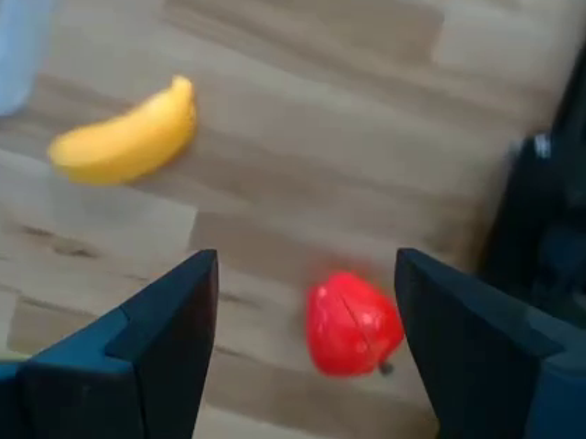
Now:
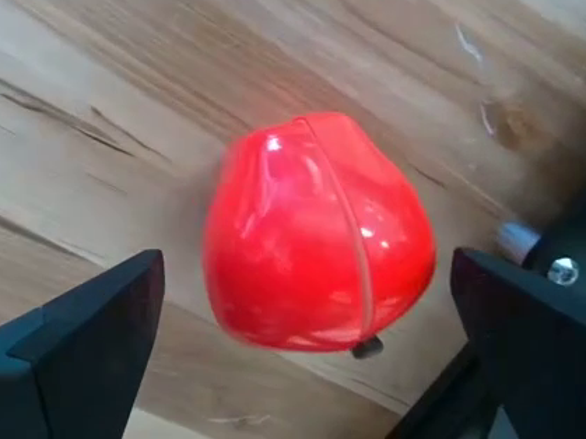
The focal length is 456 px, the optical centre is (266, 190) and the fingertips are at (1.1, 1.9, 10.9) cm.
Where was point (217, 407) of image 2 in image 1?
[335, 422]
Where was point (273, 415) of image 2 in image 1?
[364, 425]
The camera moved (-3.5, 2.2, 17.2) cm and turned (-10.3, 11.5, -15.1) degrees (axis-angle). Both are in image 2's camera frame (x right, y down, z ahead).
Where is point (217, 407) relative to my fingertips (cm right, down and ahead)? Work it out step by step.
Same point in image 1: (335, 422)
Lens distortion: small
Without the rotation = (335, 422) rotated by (10.3, -11.5, 15.1) degrees = (194, 325)
Disparity in y = 325 - 407 = -82 px
Pixels from centre = 325 - 190 = 135 px
Depth = (focal length · move down - pixels from centre · move ahead) / disparity = (456 · 2.2 - 135 · 17.2) / (-82) = (1003.2 - 2322) / (-82) = -1318.8 / (-82) = 16.1 cm
Right of the camera = (x - centre x) · depth / focal length = (217 - 266) · 16.1 / 456 = -1.7 cm
Down from the camera = (y - centre y) · depth / focal length = (407 - 190) · 16.1 / 456 = 7.7 cm
From the fingertips = (right, down, depth) - fingertips = (-1.7, 7.7, 16.1) - (1.1, 1.9, 10.9) = (-2.8, 5.8, 5.2) cm
Between the fingers? no
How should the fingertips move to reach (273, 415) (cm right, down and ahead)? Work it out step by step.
Same point in image 1: (364, 425)
Lens distortion: small
Without the rotation = (364, 425) rotated by (10.3, -11.5, 15.1) degrees = (219, 332)
Disparity in y = 332 - 415 = -83 px
Pixels from centre = 332 - 190 = 142 px
Depth = (focal length · move down - pixels from centre · move ahead) / disparity = (456 · 2.2 - 142 · 17.2) / (-83) = (1003.2 - 2442.4) / (-83) = -1439.2 / (-83) = 17.3 cm
Right of the camera = (x - centre x) · depth / focal length = (273 - 266) · 17.3 / 456 = 0.3 cm
Down from the camera = (y - centre y) · depth / focal length = (415 - 190) · 17.3 / 456 = 8.5 cm
From the fingertips = (right, down, depth) - fingertips = (0.3, 8.5, 17.3) - (1.1, 1.9, 10.9) = (-0.8, 6.6, 6.4) cm
Between the fingers? no
